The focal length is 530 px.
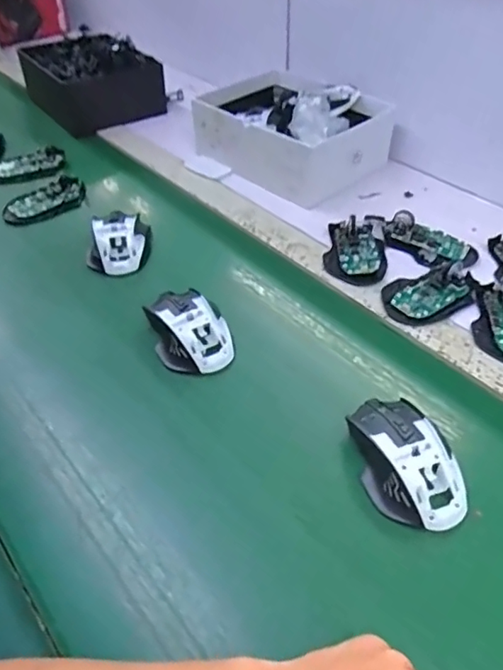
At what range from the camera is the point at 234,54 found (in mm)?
1762

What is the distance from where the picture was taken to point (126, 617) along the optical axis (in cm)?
36.0

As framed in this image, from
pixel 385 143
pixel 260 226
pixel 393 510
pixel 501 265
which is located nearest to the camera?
pixel 393 510

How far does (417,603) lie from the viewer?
1.208 ft

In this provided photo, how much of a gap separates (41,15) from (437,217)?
3.495 feet

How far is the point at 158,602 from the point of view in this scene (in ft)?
1.196

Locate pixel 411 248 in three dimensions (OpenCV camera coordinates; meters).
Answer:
(0.197, -0.106, 0.654)

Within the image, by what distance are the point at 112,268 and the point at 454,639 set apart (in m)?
0.489

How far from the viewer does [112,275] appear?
2.039 ft

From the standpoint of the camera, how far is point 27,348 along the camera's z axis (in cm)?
53.7

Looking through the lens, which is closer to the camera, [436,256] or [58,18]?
[436,256]

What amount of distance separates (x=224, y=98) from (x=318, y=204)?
0.249 metres

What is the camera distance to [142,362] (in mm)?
526

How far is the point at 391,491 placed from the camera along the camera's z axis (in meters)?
0.402

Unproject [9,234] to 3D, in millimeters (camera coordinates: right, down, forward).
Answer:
(-322, -134, 706)

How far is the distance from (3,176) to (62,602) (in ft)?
2.077

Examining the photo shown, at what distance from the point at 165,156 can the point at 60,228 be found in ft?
0.719

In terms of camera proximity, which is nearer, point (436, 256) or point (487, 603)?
point (487, 603)

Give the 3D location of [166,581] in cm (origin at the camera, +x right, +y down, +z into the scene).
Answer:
(-6.0, 17.4, 37.4)

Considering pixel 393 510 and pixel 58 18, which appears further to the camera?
pixel 58 18

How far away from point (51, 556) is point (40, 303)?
0.295 metres

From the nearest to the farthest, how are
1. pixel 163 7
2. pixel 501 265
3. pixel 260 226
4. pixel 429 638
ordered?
pixel 429 638 → pixel 501 265 → pixel 260 226 → pixel 163 7

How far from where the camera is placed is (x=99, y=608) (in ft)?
1.185
